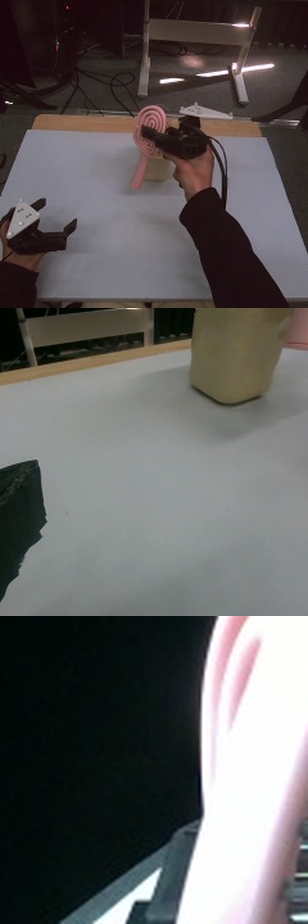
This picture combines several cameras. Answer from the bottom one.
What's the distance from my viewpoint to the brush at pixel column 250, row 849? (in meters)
0.057 m
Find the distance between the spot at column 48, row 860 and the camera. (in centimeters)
125.3 cm
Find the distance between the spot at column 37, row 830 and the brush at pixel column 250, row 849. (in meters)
1.199 m
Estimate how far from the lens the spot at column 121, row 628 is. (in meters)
1.254 m
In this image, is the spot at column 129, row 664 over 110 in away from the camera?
No
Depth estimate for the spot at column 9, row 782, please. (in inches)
46.5 in
